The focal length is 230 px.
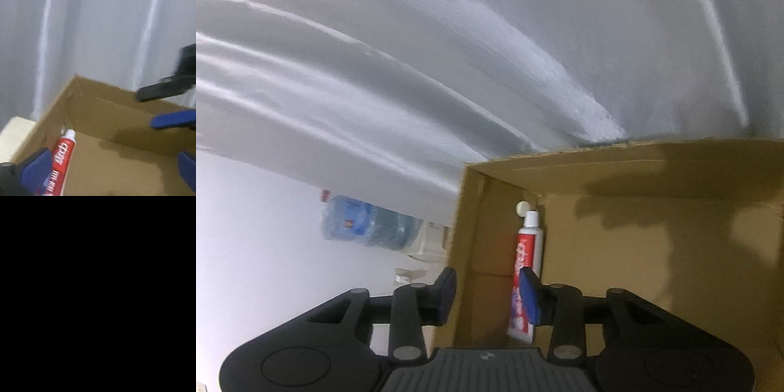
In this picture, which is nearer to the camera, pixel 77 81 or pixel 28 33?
pixel 77 81

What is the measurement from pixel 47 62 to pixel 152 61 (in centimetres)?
22.8

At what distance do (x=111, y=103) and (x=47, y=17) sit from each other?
237 mm

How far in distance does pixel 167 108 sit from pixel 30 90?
1.114 feet

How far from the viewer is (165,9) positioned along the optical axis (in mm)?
409

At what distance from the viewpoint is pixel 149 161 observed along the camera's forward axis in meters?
0.36

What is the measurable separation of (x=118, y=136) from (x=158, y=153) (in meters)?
0.07

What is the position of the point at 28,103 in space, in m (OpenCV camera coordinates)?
(-0.171, 0.013, 0.550)

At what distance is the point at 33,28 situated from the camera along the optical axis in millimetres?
447

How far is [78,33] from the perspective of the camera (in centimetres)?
45.5

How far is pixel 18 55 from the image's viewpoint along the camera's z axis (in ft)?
1.53

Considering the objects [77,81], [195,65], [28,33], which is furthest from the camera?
[28,33]

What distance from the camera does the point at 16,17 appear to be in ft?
1.35

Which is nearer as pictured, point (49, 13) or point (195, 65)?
point (195, 65)

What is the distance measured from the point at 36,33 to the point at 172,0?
28.2 centimetres

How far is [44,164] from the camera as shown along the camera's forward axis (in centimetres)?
11.8

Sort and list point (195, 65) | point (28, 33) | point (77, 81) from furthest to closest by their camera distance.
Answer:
point (28, 33), point (77, 81), point (195, 65)

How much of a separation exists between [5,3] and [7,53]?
4.36 inches

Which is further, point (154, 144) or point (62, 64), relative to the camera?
point (62, 64)

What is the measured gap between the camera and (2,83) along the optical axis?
48.9 cm

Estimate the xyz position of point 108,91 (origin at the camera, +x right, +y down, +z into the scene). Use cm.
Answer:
(1.4, -0.9, 32.7)

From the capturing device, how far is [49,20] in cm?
44.7

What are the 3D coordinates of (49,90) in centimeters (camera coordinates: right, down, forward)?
(-11.5, -1.7, 53.7)
